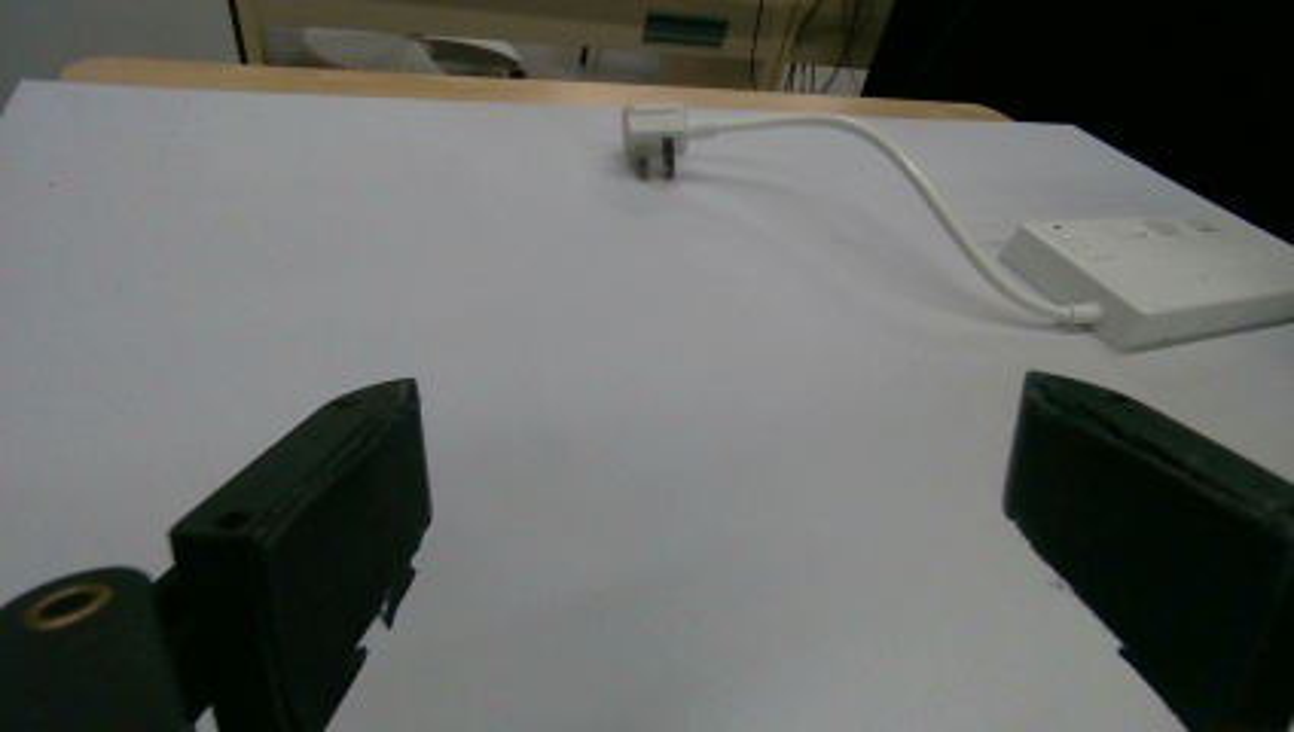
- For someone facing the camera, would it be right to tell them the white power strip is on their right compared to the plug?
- no
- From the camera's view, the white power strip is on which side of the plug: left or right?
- right
